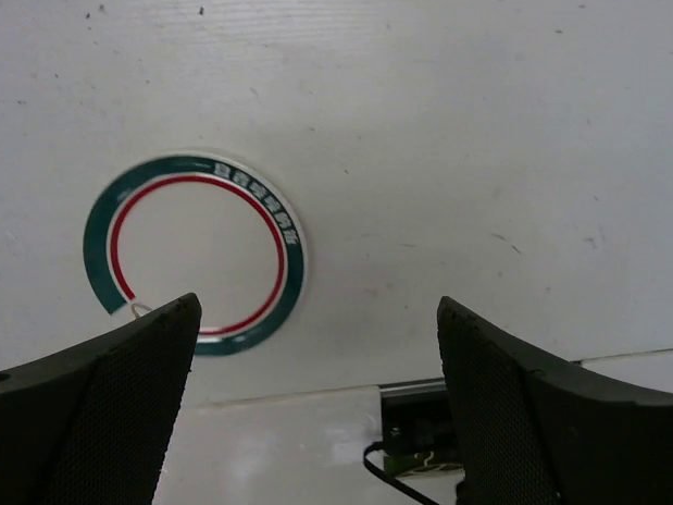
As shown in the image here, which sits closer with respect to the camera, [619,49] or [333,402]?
[619,49]

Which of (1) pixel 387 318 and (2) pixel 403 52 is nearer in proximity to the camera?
(2) pixel 403 52

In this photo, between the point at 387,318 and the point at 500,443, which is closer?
the point at 500,443

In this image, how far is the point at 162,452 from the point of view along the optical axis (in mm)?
119

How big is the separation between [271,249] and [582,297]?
29.5 centimetres

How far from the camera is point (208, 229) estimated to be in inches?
14.01

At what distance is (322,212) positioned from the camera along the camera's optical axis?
0.357 meters

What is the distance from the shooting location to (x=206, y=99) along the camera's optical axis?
0.321 metres

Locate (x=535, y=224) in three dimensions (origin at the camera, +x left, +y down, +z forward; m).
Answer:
(-0.174, -0.024, 0.372)

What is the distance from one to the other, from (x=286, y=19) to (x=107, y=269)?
0.250 m

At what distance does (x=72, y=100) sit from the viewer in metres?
0.315

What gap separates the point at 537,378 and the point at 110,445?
0.294 feet

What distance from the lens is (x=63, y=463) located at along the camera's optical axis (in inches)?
2.96

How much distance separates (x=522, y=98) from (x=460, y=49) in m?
0.063

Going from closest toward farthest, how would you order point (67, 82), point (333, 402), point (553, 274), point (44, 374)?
point (44, 374) < point (67, 82) < point (553, 274) < point (333, 402)

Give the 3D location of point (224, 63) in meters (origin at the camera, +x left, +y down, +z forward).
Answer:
(0.082, -0.139, 0.313)

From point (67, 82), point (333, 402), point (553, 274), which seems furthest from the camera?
point (333, 402)

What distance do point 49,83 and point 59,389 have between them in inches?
12.71

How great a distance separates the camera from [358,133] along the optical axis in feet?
1.102

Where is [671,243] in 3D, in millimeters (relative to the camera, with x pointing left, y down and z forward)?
(-307, -9, 387)

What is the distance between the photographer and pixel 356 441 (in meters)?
0.441

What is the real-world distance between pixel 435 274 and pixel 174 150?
243mm

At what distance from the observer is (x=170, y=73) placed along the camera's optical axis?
31.3 cm
